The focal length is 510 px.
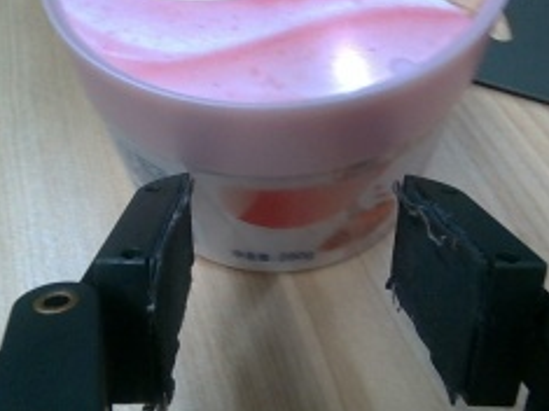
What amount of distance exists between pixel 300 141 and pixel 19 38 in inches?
6.19

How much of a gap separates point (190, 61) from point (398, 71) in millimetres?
35

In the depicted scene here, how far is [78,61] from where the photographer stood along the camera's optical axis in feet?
0.295

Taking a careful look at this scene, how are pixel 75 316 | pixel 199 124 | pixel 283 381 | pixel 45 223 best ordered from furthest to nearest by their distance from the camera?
pixel 45 223, pixel 283 381, pixel 199 124, pixel 75 316

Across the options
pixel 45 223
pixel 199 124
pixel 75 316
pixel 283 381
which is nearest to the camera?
pixel 75 316

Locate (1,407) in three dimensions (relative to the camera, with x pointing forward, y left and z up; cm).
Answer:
(5.1, 2.8, -2.1)

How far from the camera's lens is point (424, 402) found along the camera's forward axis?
124 mm

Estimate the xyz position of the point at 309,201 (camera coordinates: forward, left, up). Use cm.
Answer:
(10.6, -0.7, 0.1)

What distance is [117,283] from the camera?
70 mm

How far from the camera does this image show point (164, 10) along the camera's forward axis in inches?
3.63

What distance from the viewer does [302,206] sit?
10.7 centimetres

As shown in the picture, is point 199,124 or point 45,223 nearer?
point 199,124

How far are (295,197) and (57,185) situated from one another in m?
0.090

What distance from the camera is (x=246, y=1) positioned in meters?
0.093

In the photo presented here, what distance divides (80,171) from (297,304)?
81 millimetres

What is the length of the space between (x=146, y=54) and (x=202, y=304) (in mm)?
72

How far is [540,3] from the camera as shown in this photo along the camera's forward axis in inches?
7.55

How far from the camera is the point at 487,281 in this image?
7.1 cm

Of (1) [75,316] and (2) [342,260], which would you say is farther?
(2) [342,260]

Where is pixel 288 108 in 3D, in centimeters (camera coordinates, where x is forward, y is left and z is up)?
(8.1, -0.2, 1.6)

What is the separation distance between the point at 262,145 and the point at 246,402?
69mm

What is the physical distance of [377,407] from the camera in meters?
0.123

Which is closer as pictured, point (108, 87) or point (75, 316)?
point (75, 316)
